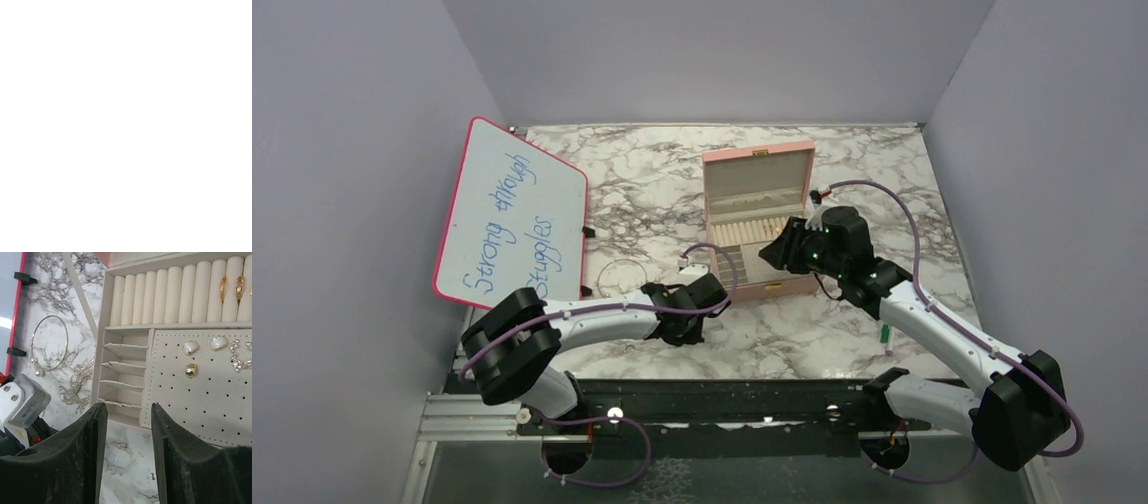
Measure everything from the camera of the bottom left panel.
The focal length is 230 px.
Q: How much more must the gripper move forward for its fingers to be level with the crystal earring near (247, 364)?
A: Something like 4.1 cm.
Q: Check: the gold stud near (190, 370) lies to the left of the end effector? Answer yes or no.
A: no
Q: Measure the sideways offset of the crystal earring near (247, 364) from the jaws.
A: Close to 9.2 cm right.
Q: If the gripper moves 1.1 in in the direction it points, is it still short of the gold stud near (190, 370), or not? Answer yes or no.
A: yes
